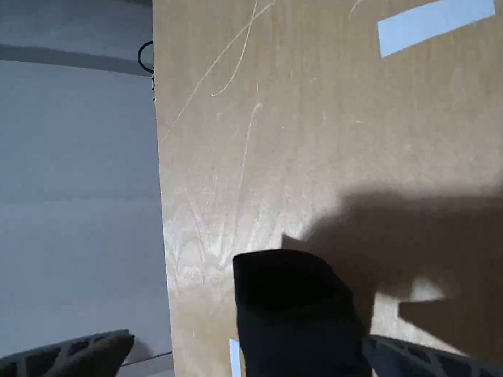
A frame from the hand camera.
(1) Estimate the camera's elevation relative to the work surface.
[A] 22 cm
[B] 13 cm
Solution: B
